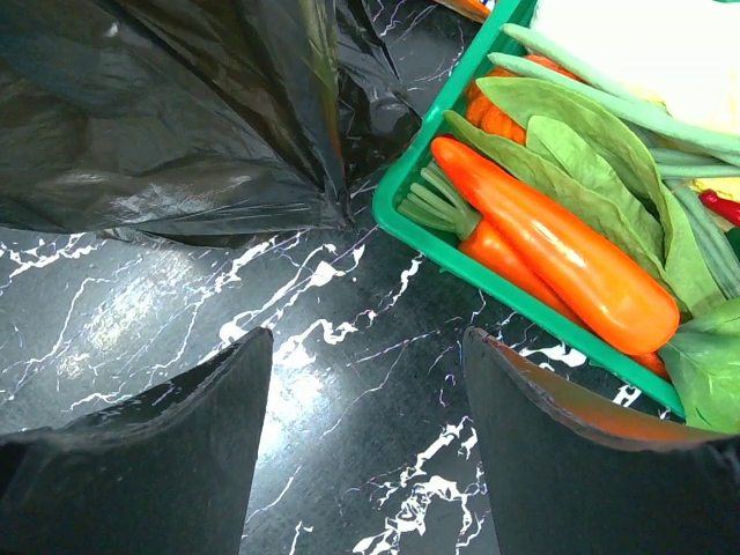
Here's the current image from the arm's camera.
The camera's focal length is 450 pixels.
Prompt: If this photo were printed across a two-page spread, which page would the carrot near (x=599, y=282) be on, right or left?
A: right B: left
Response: A

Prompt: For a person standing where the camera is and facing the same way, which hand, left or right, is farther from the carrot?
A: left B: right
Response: A

